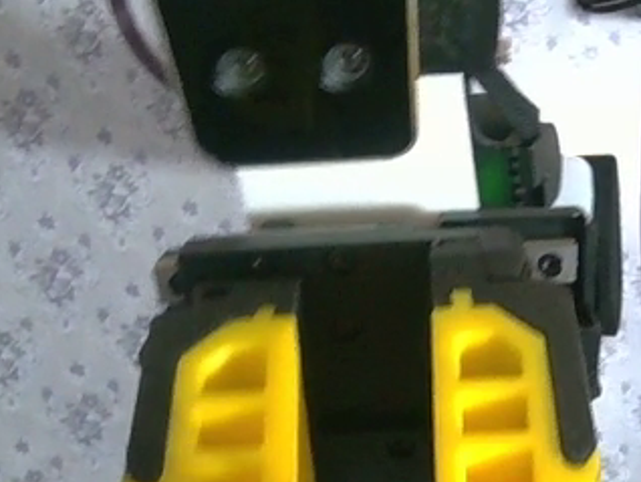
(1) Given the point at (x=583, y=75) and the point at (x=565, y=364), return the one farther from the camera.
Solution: the point at (x=583, y=75)
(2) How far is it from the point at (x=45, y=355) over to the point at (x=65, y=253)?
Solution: 9.3 cm
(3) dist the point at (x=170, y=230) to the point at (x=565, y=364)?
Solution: 59.3 cm
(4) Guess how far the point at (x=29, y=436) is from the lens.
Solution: 73.3 cm
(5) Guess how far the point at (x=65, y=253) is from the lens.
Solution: 70.3 cm
